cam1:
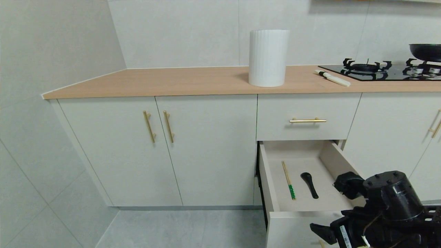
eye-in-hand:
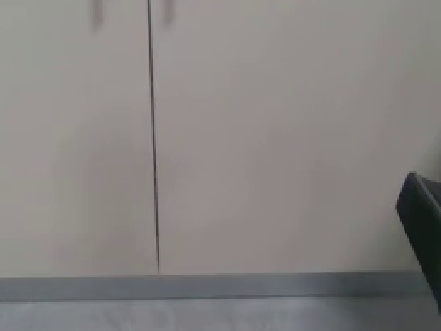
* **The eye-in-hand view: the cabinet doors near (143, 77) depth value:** 69.3 cm.
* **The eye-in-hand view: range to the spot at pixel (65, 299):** 96.4 cm.
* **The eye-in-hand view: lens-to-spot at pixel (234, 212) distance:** 83.0 cm.
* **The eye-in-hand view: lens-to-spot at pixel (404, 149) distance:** 79.9 cm.
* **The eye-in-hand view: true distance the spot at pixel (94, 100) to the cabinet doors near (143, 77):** 7.1 cm.
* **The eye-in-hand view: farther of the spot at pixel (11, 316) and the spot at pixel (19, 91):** The spot at pixel (11, 316).
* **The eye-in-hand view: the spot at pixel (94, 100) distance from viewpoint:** 70.2 cm.
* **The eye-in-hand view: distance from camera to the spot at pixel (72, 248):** 83.8 cm.
